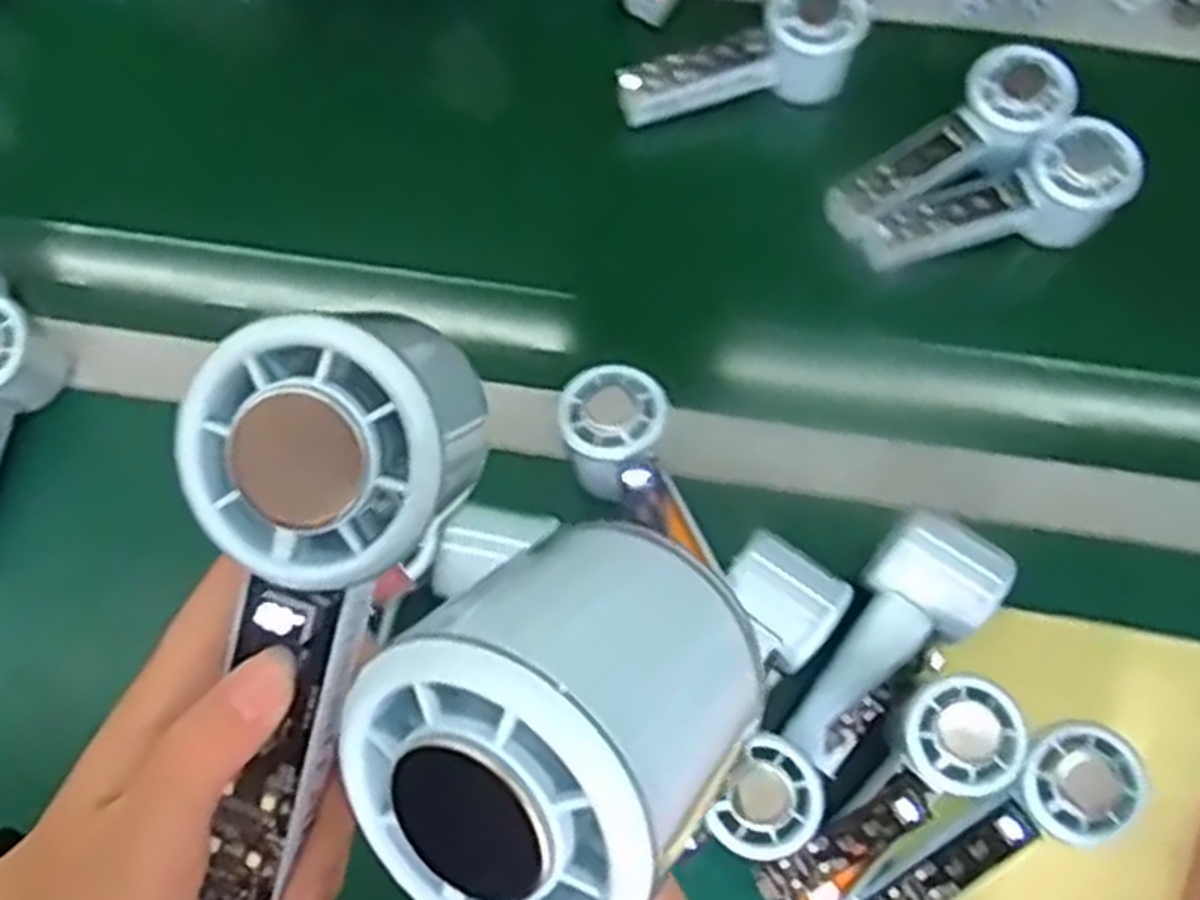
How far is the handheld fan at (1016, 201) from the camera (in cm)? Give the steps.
Endpoints: (872, 269), (1131, 138)
True size ≈ 17.6 cm
Apparent size = √((1131 - 872)² + (269 - 138)²) = 290 px
Focal length ≈ 1060 px
Depth = focal length · true size / apparent size = 1060 · 17.6 / 290 = 64.3 cm
